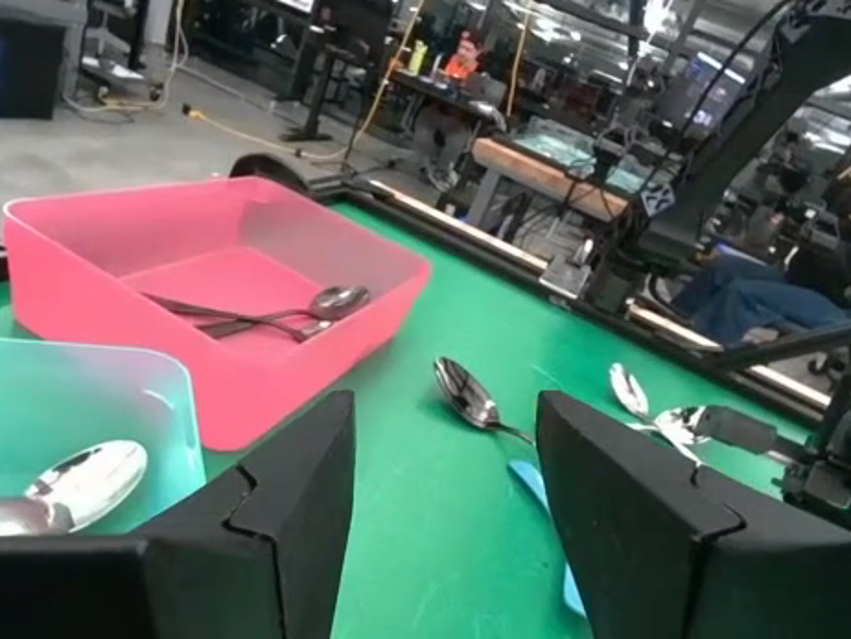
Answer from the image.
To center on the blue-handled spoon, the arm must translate right.
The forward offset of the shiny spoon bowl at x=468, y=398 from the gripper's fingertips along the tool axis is 0.290 m.
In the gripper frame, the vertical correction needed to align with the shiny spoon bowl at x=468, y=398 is 0.151 m down.
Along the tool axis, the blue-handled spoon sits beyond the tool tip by 0.239 m.
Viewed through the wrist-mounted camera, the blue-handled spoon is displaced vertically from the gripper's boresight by 0.177 m down.
